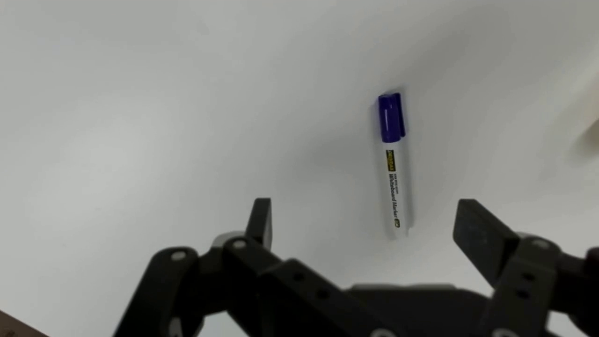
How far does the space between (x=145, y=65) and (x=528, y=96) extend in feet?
1.021

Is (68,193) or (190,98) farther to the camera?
(68,193)

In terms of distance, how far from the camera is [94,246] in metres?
0.347

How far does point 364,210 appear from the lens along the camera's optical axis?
1.055 ft

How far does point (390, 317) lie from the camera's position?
0.269 feet

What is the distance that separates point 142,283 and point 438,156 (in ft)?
0.868

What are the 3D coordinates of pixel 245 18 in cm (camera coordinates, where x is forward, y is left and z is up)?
(26.4, 4.3, 11.7)

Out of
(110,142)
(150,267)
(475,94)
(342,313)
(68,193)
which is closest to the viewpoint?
(342,313)

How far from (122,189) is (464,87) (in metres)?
0.315

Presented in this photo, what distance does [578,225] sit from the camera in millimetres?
319

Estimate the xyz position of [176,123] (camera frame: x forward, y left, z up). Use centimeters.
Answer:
(29.7, 10.8, 4.1)

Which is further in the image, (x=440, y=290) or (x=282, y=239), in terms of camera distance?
(x=282, y=239)

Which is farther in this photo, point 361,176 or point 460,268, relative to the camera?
point 460,268

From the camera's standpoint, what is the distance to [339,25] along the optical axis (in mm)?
263

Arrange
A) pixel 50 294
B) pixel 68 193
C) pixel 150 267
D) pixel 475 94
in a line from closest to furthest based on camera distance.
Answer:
pixel 150 267
pixel 475 94
pixel 68 193
pixel 50 294

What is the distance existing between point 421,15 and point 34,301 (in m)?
0.478

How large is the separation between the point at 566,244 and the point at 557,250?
0.275 meters

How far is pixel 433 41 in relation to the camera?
26.5cm

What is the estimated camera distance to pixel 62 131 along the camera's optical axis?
303 mm

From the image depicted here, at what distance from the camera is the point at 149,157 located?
0.309m

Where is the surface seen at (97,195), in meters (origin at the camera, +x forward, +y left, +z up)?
(0.325, 0.193, -0.024)

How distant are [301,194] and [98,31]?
21.2 cm

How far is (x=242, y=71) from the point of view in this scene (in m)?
0.278
